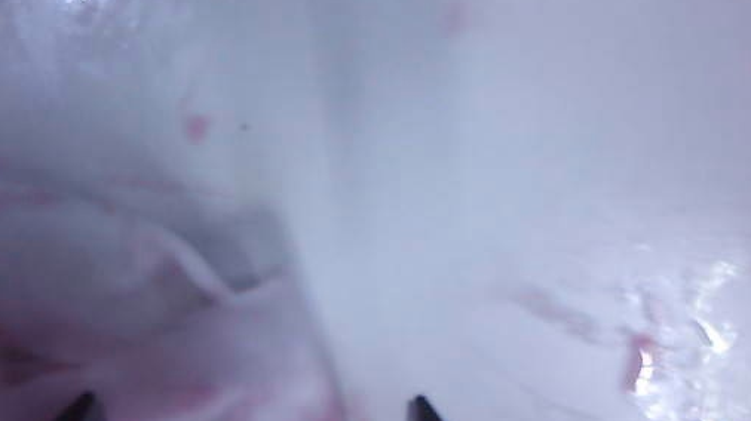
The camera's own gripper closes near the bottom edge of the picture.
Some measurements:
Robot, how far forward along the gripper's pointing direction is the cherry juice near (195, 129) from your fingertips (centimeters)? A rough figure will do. About 6 cm
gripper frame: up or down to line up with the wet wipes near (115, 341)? Down
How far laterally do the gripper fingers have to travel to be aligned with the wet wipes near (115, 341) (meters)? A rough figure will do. Left 0.03 m
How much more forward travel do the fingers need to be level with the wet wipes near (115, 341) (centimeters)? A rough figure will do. About 4 cm
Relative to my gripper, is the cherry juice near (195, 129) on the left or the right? Left
